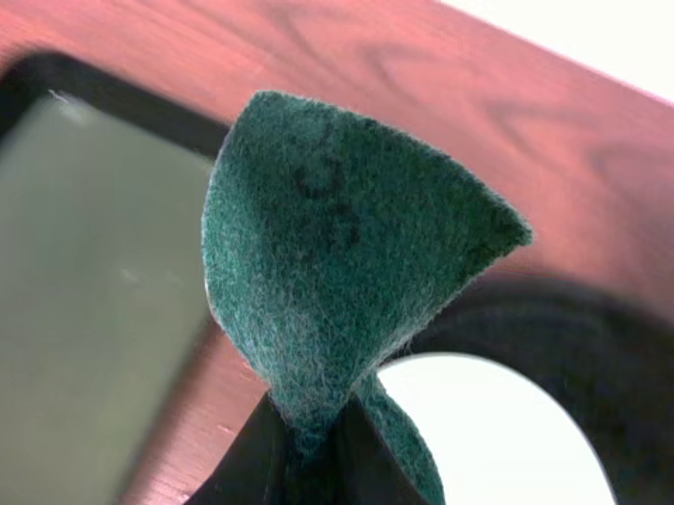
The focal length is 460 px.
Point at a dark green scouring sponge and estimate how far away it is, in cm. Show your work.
Pixel: (354, 226)
Endpoints: (291, 425), (398, 132)
Size in the image = sqrt((398 - 291)^2 + (425 - 132)^2) = 312 px
Real size ≈ 5.4 cm
Depth = focal length * real size / size in the image = 460 * 5.4 / 312 = 8.0 cm
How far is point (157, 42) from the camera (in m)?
0.343
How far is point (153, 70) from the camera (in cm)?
33.4
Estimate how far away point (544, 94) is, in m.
0.379
